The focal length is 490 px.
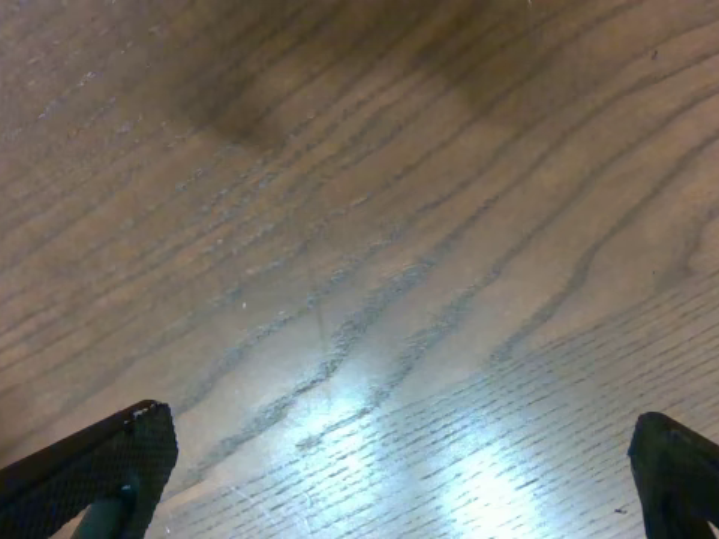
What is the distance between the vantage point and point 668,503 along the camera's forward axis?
8.0 cm

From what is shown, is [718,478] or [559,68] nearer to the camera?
[718,478]

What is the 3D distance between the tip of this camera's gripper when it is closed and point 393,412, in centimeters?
9.0

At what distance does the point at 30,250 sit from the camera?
176mm

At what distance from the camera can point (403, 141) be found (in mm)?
158

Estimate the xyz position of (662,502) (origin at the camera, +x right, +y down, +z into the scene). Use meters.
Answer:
(0.054, 0.041, 0.081)

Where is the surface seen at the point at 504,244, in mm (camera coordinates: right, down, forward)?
(50, -9, 164)

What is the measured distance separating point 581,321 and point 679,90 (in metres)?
0.083

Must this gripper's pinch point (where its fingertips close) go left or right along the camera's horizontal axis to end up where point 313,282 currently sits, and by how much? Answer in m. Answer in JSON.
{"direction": "left", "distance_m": 0.023}

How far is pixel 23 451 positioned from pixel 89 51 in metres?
0.150

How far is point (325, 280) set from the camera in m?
0.172

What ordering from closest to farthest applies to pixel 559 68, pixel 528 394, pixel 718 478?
pixel 718 478
pixel 559 68
pixel 528 394

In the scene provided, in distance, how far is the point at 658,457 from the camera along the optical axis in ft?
0.270

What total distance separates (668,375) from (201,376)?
0.569 ft

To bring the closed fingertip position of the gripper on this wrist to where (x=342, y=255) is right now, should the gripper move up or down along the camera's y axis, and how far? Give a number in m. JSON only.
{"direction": "up", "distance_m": 0.039}

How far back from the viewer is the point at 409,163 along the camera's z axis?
6.30 inches

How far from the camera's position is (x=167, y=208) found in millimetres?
169

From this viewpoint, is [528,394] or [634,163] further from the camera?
[528,394]

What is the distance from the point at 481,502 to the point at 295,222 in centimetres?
13.1

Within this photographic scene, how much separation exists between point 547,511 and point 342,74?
0.182 m

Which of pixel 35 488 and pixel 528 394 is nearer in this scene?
pixel 35 488

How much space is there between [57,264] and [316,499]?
5.07 inches

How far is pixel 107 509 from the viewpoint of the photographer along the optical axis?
8.3 cm

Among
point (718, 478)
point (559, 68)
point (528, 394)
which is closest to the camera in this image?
point (718, 478)

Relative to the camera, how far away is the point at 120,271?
0.577ft

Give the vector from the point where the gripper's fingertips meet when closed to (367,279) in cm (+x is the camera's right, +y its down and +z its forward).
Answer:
(-0.4, -3.1, 7.6)

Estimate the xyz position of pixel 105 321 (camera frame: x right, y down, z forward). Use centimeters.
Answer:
(-9.0, 1.8, 18.1)
